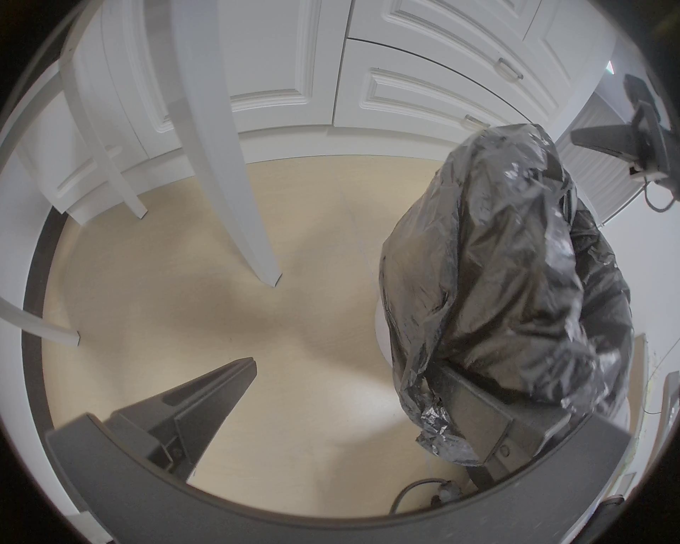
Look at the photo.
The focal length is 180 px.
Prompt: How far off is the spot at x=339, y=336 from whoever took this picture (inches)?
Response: 10 inches.

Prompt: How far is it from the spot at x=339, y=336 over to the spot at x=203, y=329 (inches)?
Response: They're about 8 inches apart.

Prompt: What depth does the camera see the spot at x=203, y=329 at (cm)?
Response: Its depth is about 22 centimeters.

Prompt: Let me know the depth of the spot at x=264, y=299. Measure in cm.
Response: I'd say 26 centimeters.

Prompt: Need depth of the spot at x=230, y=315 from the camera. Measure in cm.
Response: Somewhere near 24 centimeters.

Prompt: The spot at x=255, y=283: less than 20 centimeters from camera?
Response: no

